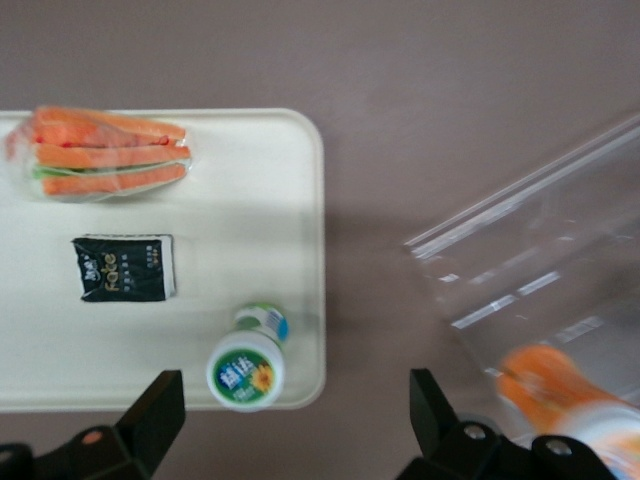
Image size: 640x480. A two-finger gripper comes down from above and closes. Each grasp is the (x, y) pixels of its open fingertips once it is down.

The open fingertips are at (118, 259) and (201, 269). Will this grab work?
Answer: No

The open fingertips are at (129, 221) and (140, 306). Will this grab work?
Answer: Yes

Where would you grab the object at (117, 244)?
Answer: [[128, 221], [136, 306]]

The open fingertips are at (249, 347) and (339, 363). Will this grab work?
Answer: No

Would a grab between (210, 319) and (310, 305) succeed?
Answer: No

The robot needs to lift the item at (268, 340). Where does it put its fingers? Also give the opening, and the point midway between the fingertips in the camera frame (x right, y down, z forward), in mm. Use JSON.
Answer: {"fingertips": [[204, 341], [298, 371]], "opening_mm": 78, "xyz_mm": [-57, 91, 302]}

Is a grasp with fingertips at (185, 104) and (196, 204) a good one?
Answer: No

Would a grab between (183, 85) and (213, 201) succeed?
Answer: No

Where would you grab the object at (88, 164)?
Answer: [[64, 86], [97, 220]]

